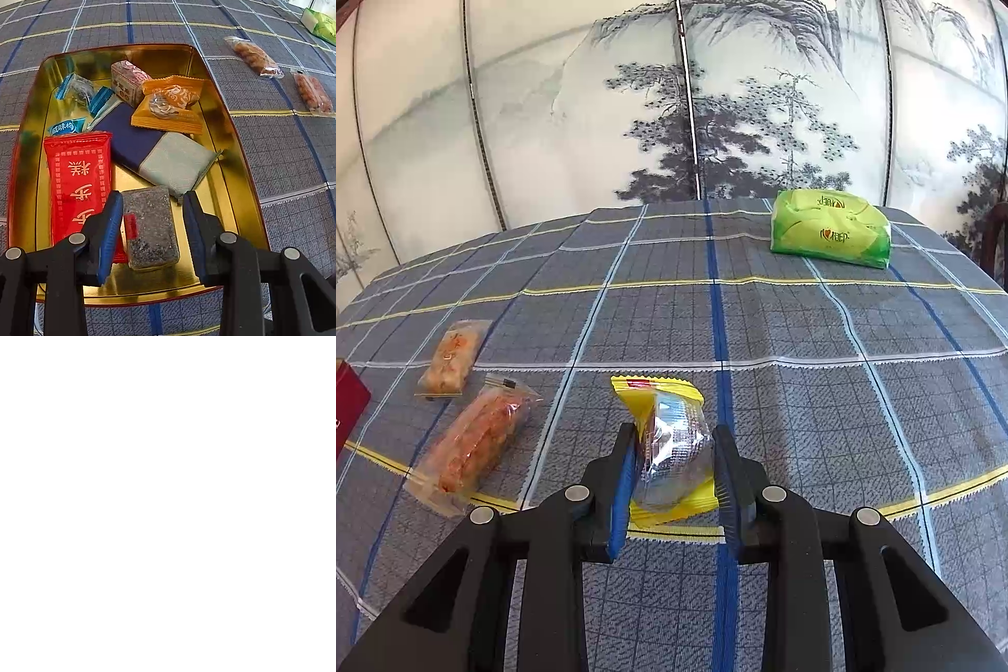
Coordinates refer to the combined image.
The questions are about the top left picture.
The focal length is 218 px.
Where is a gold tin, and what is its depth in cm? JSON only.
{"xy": [230, 205], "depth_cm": 18.2}
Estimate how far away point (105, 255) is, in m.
0.072
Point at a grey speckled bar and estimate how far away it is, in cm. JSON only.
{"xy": [151, 226], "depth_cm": 14.5}
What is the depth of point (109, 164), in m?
0.175
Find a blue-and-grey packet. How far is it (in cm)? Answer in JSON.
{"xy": [155, 152], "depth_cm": 19.0}
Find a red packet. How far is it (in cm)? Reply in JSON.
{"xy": [79, 180], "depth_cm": 16.3}
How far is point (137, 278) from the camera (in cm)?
14.8
